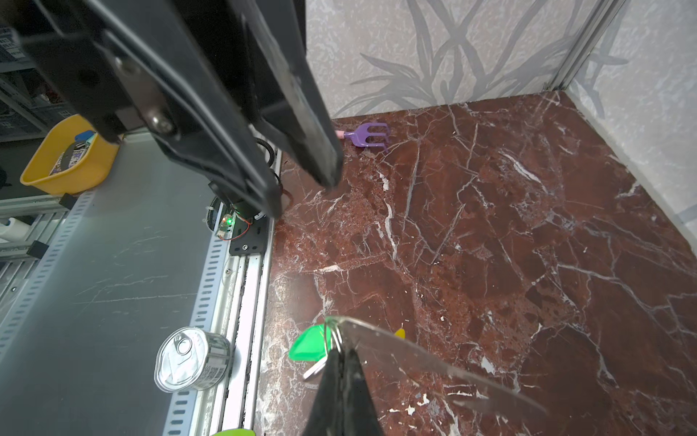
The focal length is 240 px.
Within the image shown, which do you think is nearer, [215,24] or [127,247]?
[215,24]

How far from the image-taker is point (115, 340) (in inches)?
16.58

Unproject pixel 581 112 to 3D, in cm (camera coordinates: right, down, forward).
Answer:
(56.1, -23.3, 56.8)

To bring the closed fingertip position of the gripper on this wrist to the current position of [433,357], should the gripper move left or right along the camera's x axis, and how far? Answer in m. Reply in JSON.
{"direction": "right", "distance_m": 0.137}

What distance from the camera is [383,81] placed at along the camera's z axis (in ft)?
2.108

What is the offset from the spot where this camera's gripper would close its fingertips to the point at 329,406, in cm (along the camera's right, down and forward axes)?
(-0.2, -0.4, -2.8)

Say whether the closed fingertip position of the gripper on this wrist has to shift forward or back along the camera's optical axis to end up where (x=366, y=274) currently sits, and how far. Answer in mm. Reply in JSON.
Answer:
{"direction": "forward", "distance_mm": 339}

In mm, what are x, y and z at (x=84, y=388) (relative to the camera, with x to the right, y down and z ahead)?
(-406, 252, 389)

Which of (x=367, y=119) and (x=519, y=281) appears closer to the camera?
(x=519, y=281)

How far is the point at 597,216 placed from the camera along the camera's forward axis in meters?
0.439

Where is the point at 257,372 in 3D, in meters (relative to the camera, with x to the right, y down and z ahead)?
(-0.125, 0.219, 0.376)

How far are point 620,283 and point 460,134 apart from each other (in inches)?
14.65

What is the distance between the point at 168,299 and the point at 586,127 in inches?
36.34

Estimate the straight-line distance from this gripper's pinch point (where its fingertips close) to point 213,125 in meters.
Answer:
0.086

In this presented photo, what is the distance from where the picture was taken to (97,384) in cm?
39.0

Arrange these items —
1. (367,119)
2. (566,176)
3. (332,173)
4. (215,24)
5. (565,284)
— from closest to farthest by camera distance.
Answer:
1. (332,173)
2. (215,24)
3. (565,284)
4. (566,176)
5. (367,119)

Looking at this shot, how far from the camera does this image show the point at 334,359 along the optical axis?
3.27 inches

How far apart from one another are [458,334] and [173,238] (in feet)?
1.838

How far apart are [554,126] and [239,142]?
2.401ft

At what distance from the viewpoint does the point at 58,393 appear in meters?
0.390

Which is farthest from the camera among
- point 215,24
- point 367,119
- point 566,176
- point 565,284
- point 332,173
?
point 367,119

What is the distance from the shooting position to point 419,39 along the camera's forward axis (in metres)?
0.570

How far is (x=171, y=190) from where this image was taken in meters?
0.580

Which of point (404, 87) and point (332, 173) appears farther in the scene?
point (404, 87)

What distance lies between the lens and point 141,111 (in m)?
0.092

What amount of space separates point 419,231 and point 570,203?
285mm
